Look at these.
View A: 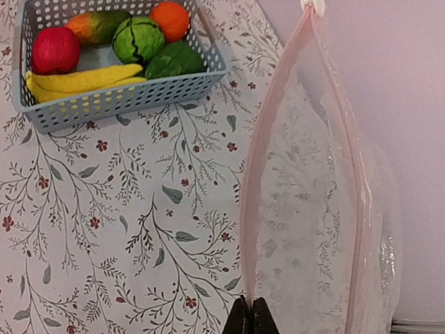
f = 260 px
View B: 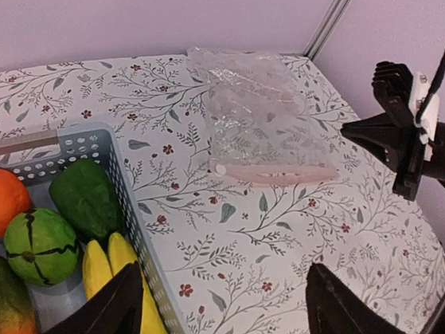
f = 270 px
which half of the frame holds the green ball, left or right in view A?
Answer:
left
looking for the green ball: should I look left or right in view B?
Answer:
left
